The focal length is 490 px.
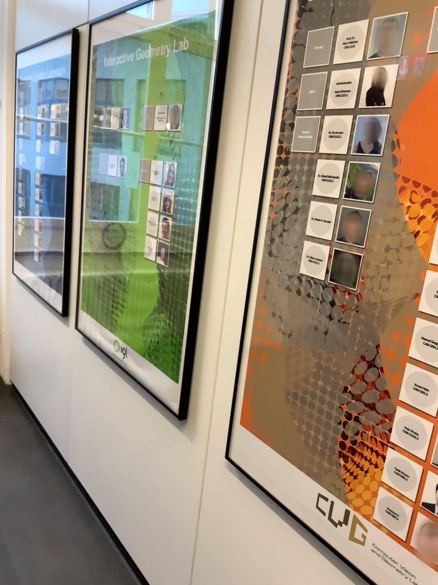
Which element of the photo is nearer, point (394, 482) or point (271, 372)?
point (394, 482)

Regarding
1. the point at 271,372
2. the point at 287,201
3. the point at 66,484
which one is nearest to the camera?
the point at 287,201

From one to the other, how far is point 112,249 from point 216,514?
3.37 ft

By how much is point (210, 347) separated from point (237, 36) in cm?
86

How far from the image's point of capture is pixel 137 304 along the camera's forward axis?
1.77 meters

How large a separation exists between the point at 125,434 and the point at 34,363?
1.25 m

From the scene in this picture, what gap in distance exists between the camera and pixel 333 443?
1.06 m

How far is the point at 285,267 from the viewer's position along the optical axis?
1156mm

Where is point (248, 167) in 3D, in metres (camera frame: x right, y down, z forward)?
(0.08, -0.31, 1.28)

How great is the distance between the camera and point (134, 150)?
1.73m

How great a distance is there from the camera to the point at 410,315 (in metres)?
0.89

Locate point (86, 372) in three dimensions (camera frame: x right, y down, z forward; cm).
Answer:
(-61, 40, 225)

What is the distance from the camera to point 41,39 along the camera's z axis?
250 centimetres

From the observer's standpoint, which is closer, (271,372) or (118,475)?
(271,372)

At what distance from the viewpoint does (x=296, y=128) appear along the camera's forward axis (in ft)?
3.61

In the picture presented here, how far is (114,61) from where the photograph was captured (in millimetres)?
1821

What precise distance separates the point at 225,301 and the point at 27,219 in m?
1.98

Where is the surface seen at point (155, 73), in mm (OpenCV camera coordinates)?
(-205, -691, 1584)

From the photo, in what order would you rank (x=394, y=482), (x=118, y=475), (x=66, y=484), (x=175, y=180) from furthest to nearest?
(x=66, y=484) > (x=118, y=475) > (x=175, y=180) > (x=394, y=482)

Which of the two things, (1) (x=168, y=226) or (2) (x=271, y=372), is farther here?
(1) (x=168, y=226)

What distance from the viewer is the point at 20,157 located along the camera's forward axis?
285 centimetres

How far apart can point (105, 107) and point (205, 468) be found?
4.53ft

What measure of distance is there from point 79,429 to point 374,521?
1.73 meters
